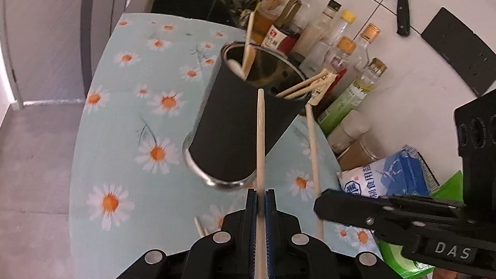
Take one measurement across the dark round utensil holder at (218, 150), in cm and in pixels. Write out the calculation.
Actual span ≈ 19.5 cm
Edge pixels: (219, 187), (274, 51)
Apparent span = √((274 − 219)² + (187 − 51)²) = 147 px
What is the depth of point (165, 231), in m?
0.22
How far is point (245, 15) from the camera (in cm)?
73.0
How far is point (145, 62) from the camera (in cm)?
37.9
